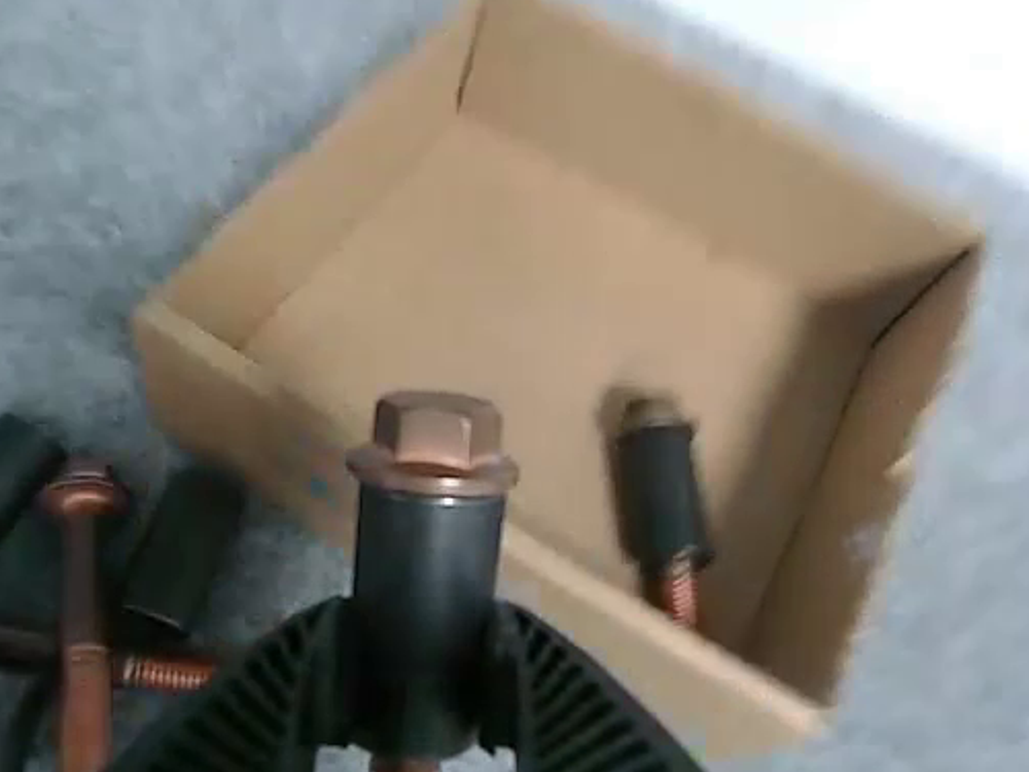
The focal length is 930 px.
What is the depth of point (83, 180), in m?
0.26
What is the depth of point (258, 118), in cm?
28.4
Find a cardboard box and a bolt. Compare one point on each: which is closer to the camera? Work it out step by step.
Cardboard box: at (540, 223), depth ≈ 28.0 cm
Bolt: at (83, 495), depth ≈ 20.2 cm
Comparison: 20.2 < 28.0
Answer: bolt
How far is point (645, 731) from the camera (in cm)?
9.8
